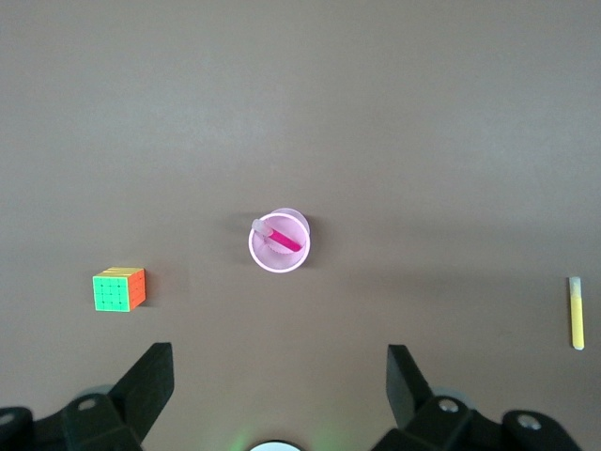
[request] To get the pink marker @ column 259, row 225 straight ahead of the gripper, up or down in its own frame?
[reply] up
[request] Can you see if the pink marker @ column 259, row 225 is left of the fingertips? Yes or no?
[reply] yes
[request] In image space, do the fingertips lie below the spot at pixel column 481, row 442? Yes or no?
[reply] no
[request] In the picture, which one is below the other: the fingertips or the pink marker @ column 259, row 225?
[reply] the fingertips
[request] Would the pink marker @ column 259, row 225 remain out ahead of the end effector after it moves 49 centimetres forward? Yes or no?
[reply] no
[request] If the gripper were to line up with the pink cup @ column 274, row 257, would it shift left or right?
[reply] left
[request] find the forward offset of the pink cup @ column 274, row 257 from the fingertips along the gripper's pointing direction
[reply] 428 millimetres
